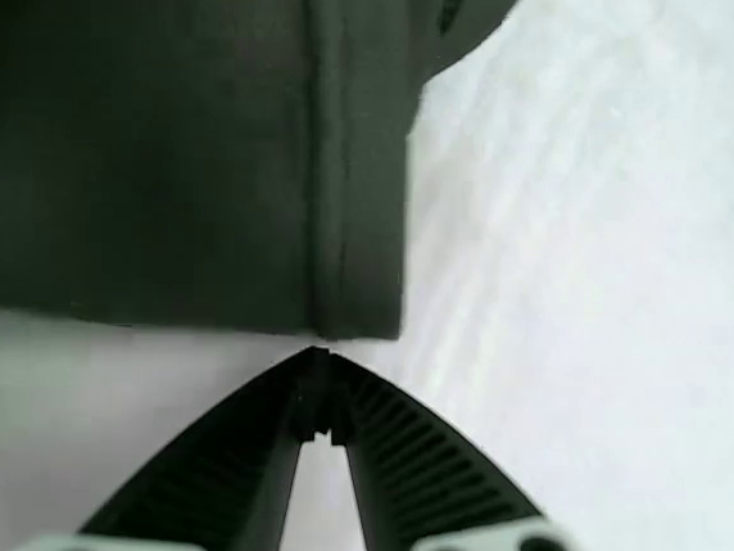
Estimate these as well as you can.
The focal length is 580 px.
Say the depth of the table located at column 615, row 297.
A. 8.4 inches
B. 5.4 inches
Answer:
B
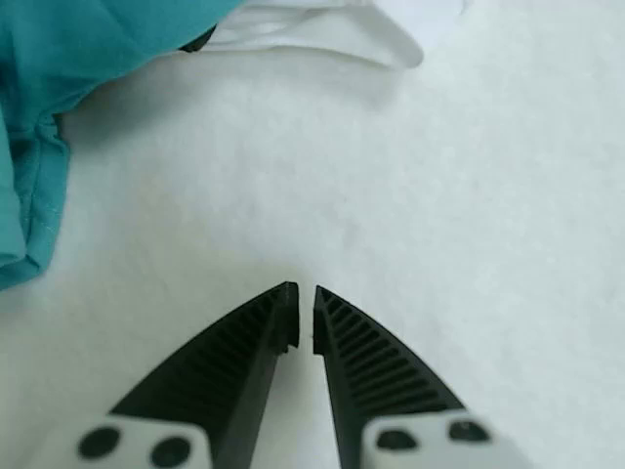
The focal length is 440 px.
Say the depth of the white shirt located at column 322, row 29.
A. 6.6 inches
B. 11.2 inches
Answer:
A
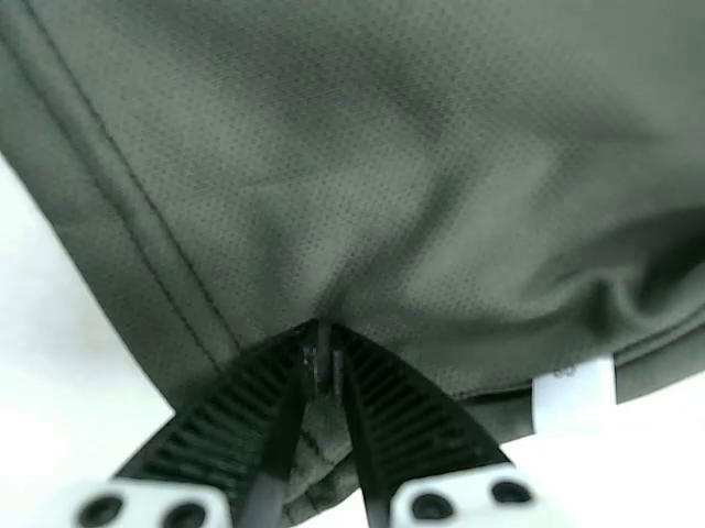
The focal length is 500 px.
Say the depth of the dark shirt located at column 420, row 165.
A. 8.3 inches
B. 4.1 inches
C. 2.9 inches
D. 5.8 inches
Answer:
B
